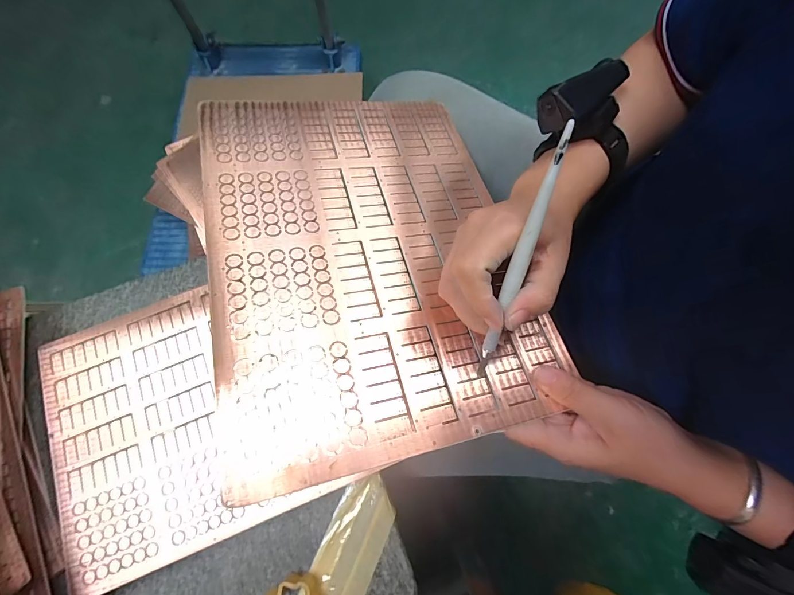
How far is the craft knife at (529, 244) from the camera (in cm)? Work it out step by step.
Edge pixels: (567, 121), (481, 375)
True size parallel to the image plane ≈ 15.5 cm
Apparent size = sqrt((567 - 481)^2 + (375 - 121)^2) = 268 px
Focal length ≈ 360 px
Distance = focal length * true size / apparent size = 360 * 15.5 / 268 = 20.8 cm
